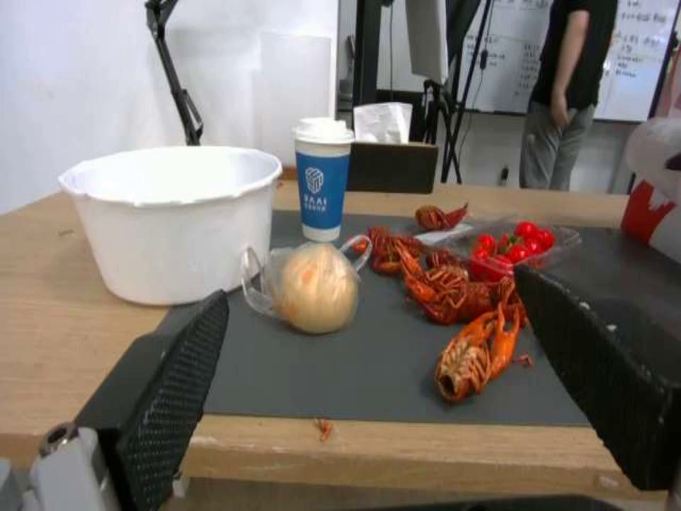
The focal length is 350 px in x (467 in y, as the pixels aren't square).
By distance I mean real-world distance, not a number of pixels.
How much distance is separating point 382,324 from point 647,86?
324.2cm

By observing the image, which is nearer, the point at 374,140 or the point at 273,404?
the point at 273,404

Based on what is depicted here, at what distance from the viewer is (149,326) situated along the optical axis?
328 millimetres

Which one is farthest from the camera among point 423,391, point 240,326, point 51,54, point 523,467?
point 51,54

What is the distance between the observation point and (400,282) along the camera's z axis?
0.415 meters

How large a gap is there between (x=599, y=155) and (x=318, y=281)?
338.2cm

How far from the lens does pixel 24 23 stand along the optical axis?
734mm

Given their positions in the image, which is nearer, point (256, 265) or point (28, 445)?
point (28, 445)

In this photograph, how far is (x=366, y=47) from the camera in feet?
2.875

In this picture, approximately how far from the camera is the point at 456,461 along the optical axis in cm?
22.1

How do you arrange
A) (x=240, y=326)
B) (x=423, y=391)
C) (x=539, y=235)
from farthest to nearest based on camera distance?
(x=539, y=235)
(x=240, y=326)
(x=423, y=391)

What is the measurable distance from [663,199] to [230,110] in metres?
0.809

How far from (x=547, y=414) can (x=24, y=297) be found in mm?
492

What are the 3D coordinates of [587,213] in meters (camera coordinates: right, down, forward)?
(0.505, -0.068, 0.709)

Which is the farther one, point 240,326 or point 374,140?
point 374,140

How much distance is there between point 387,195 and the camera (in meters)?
0.729

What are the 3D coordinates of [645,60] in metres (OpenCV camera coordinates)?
(2.172, -1.052, 2.463)

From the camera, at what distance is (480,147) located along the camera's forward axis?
9.269 ft

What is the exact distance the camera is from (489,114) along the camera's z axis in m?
2.693

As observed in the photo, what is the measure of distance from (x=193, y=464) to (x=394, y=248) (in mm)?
286

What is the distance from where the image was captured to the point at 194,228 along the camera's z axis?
320mm

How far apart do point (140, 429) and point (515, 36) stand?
2892mm

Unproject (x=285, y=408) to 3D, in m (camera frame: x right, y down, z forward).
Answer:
(-0.039, 0.081, 0.252)
